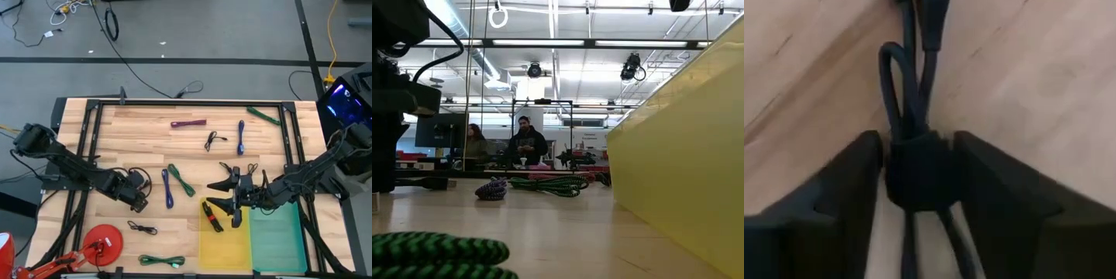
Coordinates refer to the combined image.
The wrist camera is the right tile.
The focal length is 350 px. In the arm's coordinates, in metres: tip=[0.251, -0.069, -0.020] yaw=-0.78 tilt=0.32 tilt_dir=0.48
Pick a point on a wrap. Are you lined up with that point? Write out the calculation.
Wrap: pixel (918, 174)
Where the gripper would land: (918, 149)
Offset right in the image: about -0.004 m
Offset up in the image: about -0.002 m
Image right, in the arm's axes = (cos(yaw), sin(yaw)) = (cos(-0.78), sin(-0.78)) = (0.711, -0.703)
Image up, in the arm's axes = (-sin(yaw), cos(yaw)) = (0.703, 0.711)
Move = offset right * image right + offset up * image up = -0.004 * (0.711, -0.703) + (-0.002) * (0.703, 0.711) = (-0.004, 0.001) m
Target = tip + move = (0.251, -0.069) + (-0.004, 0.001) = (0.247, -0.068) m
Distance to move = sqrt((-0.004)^2 + 0.001^2) = 0.004 m
Lined up (within 0.02 m)? 0.004 < 0.02, so yes
